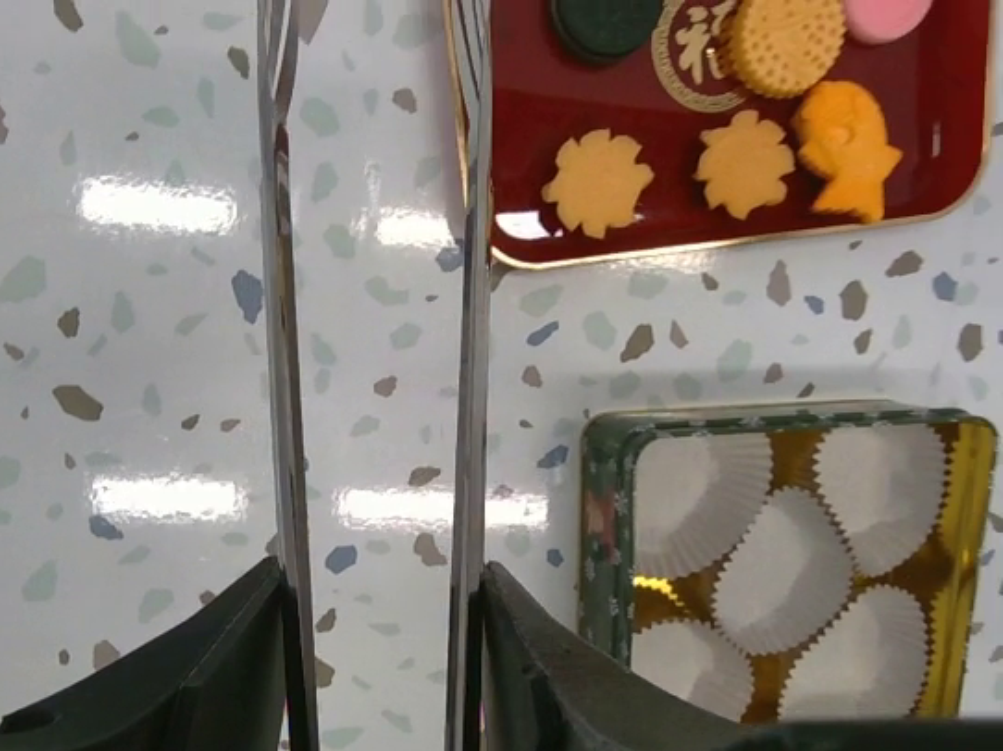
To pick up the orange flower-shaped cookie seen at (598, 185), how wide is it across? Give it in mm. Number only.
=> 37
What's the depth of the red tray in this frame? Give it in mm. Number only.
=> 322
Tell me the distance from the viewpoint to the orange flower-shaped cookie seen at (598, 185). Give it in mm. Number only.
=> 298
